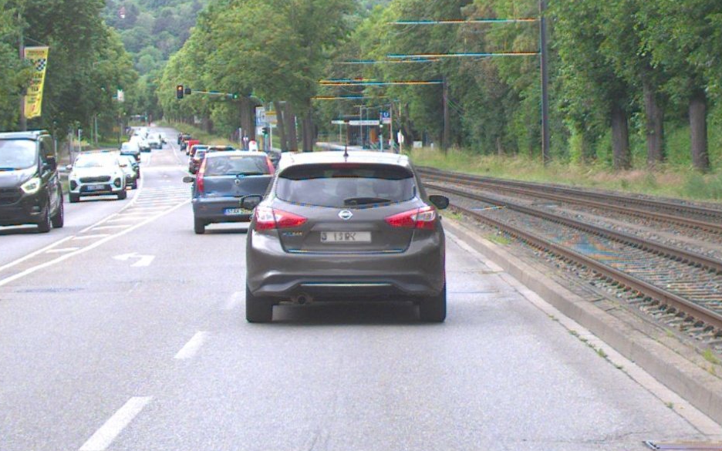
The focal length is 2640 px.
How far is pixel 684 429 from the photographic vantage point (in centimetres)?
1448

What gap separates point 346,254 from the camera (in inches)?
874

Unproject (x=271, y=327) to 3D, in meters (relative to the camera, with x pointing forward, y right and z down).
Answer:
(22.71, -0.77, 0.87)

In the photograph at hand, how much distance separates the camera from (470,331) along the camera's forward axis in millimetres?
22014

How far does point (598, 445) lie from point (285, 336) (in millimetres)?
8206

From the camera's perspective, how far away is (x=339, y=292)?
22.2 metres

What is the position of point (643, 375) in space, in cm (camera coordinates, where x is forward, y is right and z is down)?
(1787, 191, 100)

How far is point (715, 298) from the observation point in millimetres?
28284

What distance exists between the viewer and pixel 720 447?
13.7 m

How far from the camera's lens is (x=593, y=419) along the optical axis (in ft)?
49.1

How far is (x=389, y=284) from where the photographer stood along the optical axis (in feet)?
72.7

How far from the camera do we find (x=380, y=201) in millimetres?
22271

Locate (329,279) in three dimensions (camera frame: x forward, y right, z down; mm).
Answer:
(22136, -262, 452)
